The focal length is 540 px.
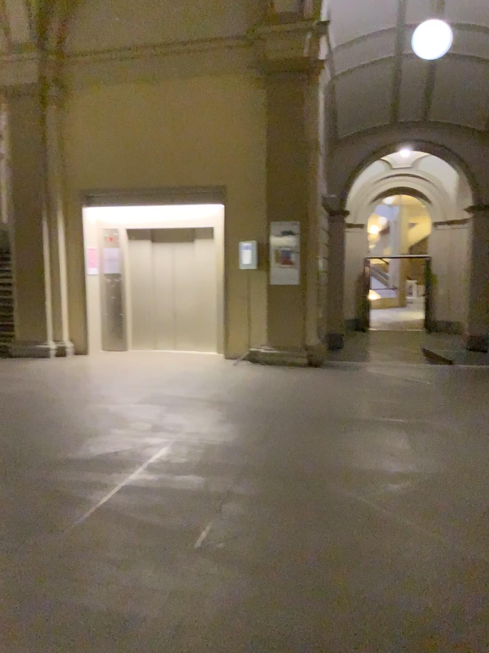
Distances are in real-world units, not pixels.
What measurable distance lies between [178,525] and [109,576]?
0.54 m

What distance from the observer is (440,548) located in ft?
8.82

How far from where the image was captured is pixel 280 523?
2.95 meters

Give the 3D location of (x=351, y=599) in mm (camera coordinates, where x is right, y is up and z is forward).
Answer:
(453, -1173, 2279)

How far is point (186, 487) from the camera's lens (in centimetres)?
343

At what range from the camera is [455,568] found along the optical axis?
2500 millimetres

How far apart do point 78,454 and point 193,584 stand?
1.93 meters

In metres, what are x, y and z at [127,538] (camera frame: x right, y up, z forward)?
(-0.59, -1.12, 2.78)

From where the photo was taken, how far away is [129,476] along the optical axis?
11.8 feet

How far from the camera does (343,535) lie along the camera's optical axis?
2.81 metres

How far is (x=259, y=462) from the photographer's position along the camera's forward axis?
390 cm

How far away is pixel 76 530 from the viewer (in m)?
2.86

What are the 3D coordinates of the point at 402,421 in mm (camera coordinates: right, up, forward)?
(1426, -910, 4875)

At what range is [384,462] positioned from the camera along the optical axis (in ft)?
12.7

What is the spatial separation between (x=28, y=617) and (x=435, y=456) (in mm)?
2916
